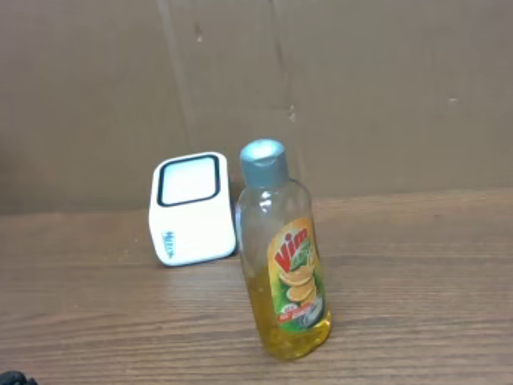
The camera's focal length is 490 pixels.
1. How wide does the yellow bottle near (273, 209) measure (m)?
Close to 0.055 m.
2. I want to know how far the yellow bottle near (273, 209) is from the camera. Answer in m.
The depth is 0.330 m.
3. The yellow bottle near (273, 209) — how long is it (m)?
I make the yellow bottle near (273, 209) about 0.166 m.
